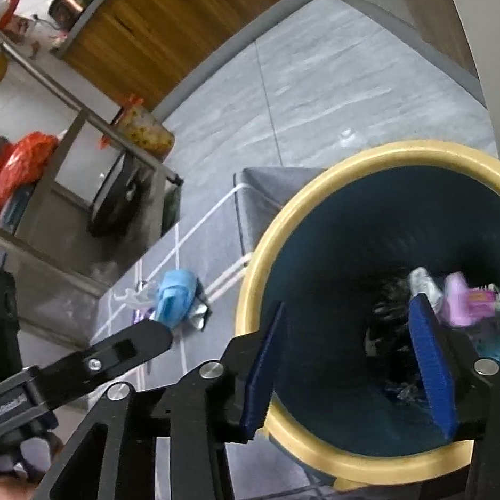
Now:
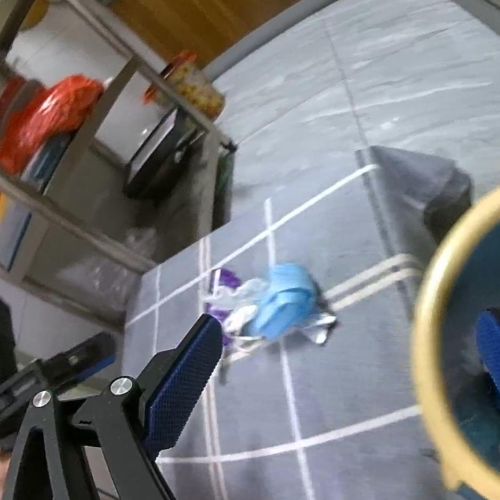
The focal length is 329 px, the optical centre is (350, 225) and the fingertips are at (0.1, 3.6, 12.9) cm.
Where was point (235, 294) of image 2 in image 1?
[140, 296]
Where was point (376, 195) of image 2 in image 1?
[240, 208]
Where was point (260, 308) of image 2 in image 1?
[157, 306]
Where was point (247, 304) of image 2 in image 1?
[149, 305]
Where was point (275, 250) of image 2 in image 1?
[179, 263]
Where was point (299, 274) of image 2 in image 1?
[182, 276]
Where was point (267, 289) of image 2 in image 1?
[159, 290]
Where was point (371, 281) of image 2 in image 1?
[230, 276]
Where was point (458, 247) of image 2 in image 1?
[270, 240]
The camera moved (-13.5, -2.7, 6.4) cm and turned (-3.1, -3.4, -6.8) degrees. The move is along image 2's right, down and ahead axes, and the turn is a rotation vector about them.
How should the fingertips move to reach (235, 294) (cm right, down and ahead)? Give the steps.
Same point in image 1: (140, 296)
Lens distortion: too large to triangulate
Depth by eye ~ 28.5 cm
Right of the camera ~ -10.6 cm
Down from the camera ~ 6.4 cm
From the fingertips = (right, down, depth) - fingertips = (-10.6, 6.4, 28.5) - (0.1, 3.6, 12.9) = (-10.7, 2.8, 15.6) cm
Would closing now pinch that exact spot? no
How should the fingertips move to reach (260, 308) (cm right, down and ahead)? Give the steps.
Same point in image 1: (157, 306)
Lens distortion: too large to triangulate
Depth by eye ~ 27.3 cm
Right of the camera ~ -7.9 cm
Down from the camera ~ 7.3 cm
From the fingertips = (right, down, depth) - fingertips = (-7.9, 7.3, 27.3) - (0.1, 3.6, 12.9) = (-8.0, 3.7, 14.4) cm
Would closing now pinch that exact spot? no
